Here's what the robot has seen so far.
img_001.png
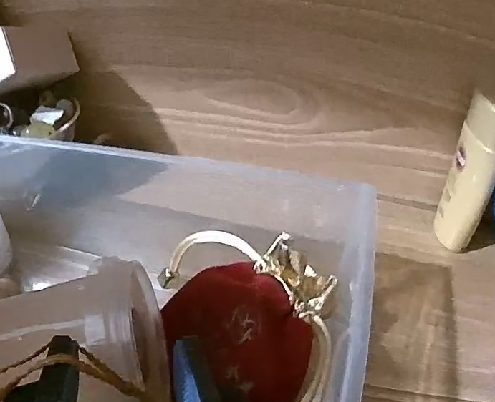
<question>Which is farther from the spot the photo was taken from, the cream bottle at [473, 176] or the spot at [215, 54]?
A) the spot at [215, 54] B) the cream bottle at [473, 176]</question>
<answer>A</answer>
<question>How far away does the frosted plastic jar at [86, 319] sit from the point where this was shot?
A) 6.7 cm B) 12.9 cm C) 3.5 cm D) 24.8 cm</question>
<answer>B</answer>
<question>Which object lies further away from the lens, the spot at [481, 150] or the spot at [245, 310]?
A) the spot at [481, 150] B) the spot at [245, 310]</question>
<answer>A</answer>
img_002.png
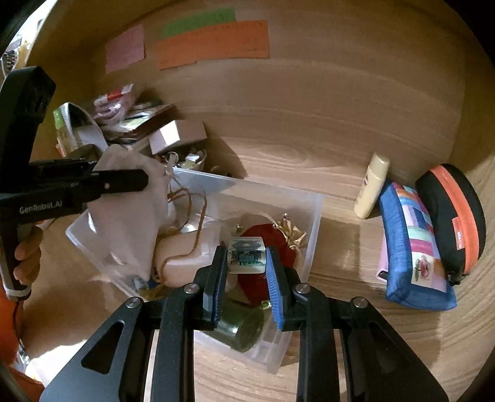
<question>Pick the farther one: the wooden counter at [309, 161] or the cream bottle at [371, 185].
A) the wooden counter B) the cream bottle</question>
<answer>A</answer>
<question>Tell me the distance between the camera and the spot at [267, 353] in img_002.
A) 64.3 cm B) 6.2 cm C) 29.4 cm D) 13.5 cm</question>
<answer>D</answer>
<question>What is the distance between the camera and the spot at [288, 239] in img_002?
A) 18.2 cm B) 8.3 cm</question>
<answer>A</answer>
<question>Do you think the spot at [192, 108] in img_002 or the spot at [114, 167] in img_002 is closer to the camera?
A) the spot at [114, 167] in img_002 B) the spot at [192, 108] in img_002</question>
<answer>A</answer>
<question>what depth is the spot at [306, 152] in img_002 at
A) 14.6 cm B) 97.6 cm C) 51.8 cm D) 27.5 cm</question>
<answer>D</answer>
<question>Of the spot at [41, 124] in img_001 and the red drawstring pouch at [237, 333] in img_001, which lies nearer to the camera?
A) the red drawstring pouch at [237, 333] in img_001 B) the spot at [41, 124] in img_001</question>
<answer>A</answer>
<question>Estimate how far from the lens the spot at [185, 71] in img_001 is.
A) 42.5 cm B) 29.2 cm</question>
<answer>B</answer>
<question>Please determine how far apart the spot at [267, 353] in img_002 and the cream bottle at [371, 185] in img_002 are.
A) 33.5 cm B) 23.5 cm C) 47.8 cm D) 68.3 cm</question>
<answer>B</answer>
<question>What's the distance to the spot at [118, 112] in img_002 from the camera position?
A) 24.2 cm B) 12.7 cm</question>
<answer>A</answer>
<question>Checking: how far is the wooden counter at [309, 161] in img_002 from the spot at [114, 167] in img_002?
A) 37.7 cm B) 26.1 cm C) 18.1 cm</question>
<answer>B</answer>
